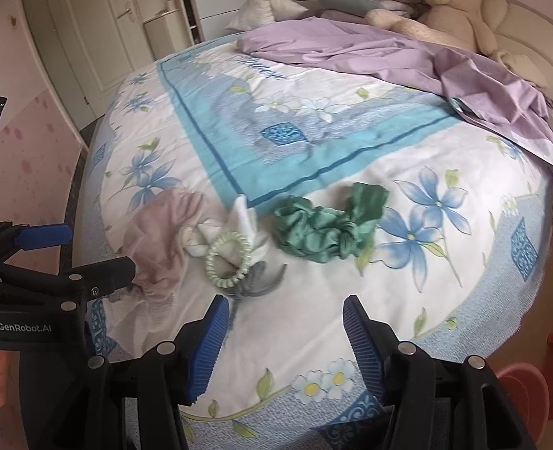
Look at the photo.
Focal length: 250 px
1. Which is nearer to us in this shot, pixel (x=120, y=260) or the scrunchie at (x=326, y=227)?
pixel (x=120, y=260)
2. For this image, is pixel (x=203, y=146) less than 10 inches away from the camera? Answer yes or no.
no
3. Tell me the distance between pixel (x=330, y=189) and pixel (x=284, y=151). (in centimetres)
11.8 centimetres
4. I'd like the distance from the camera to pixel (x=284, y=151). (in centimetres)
41.5 centimetres
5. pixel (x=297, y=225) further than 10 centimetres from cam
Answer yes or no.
yes
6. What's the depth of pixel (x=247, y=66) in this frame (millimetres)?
747 millimetres
